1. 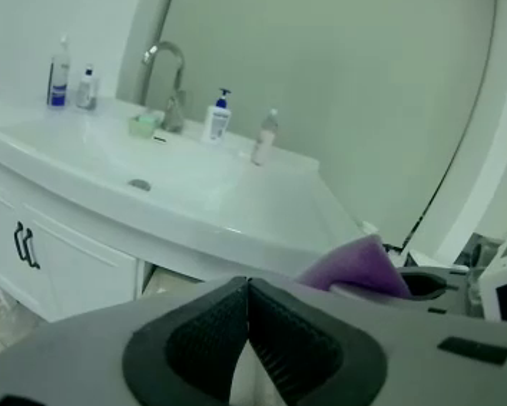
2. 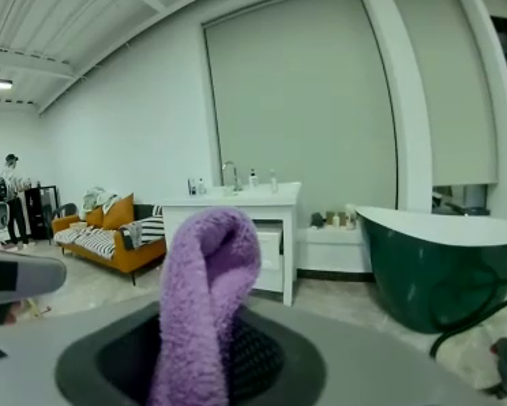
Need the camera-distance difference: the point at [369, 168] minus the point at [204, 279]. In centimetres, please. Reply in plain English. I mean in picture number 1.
The depth of the point at [369, 168] exceeds that of the point at [204, 279] by 58.5cm.
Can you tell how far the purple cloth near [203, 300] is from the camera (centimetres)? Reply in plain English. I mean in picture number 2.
The z-distance from the camera to the purple cloth near [203, 300] is 7.2cm.
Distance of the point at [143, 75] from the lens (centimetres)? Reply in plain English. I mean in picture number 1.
Seen from the camera, the point at [143, 75] lies at a depth of 73.4cm.
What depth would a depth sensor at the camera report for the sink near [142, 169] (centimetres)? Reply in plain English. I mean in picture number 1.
From where the picture was taken, the sink near [142, 169] is about 58.1cm away.
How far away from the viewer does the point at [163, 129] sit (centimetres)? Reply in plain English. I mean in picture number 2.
The distance between the lens and the point at [163, 129] is 188.8cm.
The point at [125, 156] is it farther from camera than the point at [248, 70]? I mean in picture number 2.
yep
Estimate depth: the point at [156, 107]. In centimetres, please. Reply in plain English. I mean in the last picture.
The estimated depth of the point at [156, 107] from the camera is 186.0cm.
